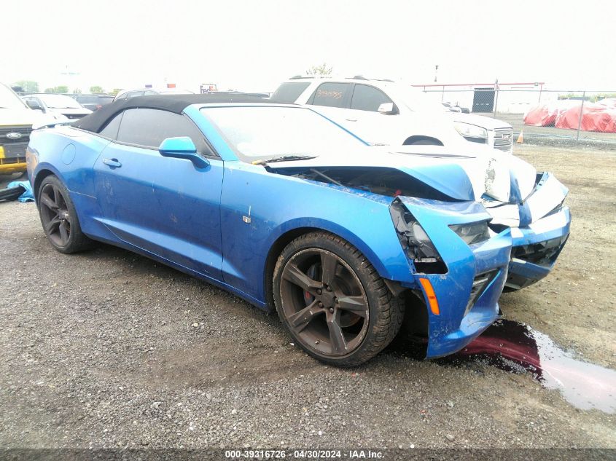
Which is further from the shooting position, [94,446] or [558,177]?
[558,177]

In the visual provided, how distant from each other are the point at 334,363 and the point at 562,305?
1.98m

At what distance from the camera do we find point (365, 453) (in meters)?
2.09

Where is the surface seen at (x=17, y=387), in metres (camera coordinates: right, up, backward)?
(-1.54, -0.84, -2.53)

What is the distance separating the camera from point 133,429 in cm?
222

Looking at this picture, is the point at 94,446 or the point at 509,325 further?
the point at 509,325

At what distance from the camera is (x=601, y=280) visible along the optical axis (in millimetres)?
4012

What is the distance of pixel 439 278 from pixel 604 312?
1938mm

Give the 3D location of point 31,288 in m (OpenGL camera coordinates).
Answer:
(-2.21, -0.46, -3.82)

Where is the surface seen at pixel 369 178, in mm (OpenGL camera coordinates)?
(378, 315, -2910)

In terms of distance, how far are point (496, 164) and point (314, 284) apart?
5.29 ft

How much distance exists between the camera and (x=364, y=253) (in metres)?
2.42

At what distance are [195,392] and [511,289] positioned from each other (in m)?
2.28

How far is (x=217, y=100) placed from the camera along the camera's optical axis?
3793 millimetres

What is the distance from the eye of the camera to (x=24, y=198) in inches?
280

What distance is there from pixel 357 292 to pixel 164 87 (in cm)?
2378

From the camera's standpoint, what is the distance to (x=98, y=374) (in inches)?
104

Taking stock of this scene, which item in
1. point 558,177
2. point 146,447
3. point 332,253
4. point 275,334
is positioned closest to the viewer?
point 146,447

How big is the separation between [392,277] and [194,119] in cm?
190

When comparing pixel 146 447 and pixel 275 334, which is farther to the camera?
pixel 275 334

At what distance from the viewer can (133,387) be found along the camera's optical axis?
254cm

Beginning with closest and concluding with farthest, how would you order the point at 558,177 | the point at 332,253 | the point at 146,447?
the point at 146,447 → the point at 332,253 → the point at 558,177

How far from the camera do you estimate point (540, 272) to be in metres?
3.16
